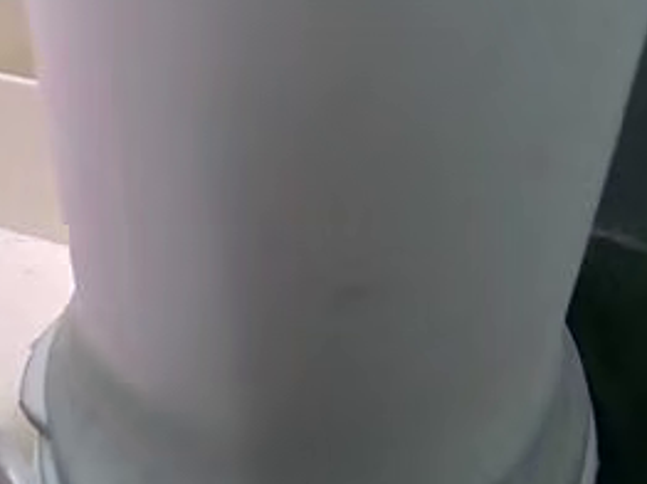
<question>Find which of pixel column 626, row 337 and pixel column 114, row 161 lies farther from the camera.</question>
<answer>pixel column 626, row 337</answer>
<question>How long would a straight line from pixel column 129, row 282 to pixel column 292, row 401 be, in centimetres?</question>
<answer>1.2 cm</answer>
<question>Please report the distance between the lens and pixel column 174, row 144. I need it in centimetres.</question>
<answer>5.4 cm</answer>
